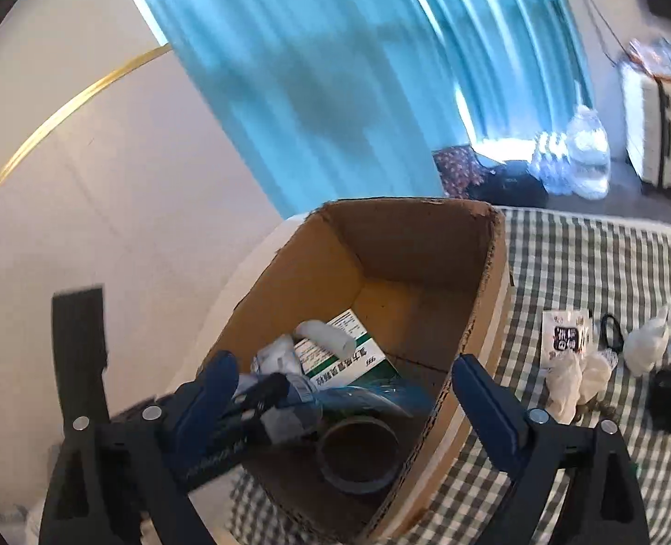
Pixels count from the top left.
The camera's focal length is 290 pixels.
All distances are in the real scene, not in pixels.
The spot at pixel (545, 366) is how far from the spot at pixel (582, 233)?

167 mm.

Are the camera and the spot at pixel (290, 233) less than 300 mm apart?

No.

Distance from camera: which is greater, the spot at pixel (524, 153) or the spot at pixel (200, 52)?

The spot at pixel (524, 153).

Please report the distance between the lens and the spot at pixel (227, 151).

552 mm.

